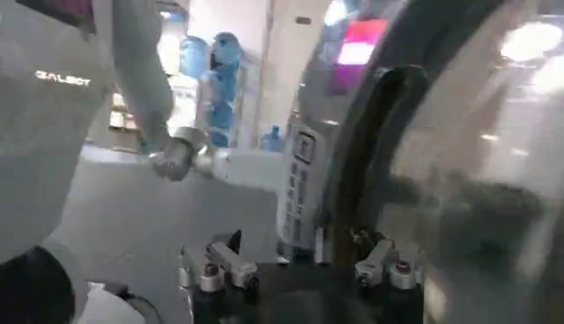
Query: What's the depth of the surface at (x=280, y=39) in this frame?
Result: 311 cm
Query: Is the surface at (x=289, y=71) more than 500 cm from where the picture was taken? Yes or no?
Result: no
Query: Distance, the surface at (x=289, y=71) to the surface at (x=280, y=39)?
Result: 35 cm
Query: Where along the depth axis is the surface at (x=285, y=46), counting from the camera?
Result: 312 cm
